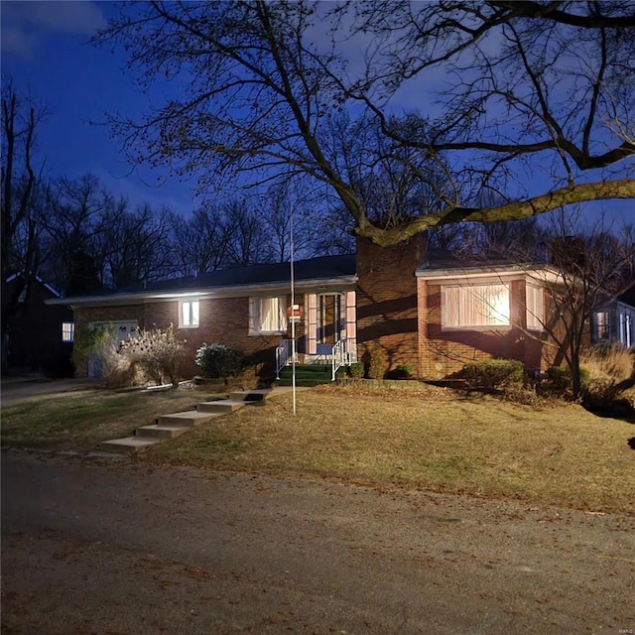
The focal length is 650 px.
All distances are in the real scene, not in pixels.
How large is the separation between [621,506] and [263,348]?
1412cm

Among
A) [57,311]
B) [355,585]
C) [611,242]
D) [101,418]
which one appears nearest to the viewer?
[355,585]

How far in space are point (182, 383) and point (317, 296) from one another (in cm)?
489

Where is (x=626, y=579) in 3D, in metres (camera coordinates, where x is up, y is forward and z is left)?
(-2.03, 5.00, -2.39)

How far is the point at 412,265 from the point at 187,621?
14.3 m

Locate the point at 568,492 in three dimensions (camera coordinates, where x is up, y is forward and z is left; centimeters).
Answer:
(-209, 770, -299)

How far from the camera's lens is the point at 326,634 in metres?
3.98

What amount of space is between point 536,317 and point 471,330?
6.06 ft

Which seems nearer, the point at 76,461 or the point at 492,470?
the point at 76,461

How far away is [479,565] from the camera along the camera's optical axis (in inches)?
210

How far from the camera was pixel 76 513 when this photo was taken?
197 inches

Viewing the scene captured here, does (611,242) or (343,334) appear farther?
(343,334)

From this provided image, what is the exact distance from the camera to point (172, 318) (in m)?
22.3

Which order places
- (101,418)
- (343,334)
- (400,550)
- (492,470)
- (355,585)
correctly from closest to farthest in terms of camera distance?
1. (355,585)
2. (400,550)
3. (492,470)
4. (101,418)
5. (343,334)

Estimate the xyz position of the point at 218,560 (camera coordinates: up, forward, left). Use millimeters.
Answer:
(-2009, 5344, 817)

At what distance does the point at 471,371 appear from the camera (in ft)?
51.3

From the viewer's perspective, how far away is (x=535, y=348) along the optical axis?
16219 millimetres

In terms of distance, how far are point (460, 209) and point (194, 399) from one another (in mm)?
7773

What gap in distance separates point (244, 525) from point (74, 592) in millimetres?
2319

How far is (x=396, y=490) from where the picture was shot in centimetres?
808

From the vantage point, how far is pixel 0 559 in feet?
14.5

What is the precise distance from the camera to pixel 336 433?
11117mm

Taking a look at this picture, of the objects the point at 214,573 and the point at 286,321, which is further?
the point at 286,321
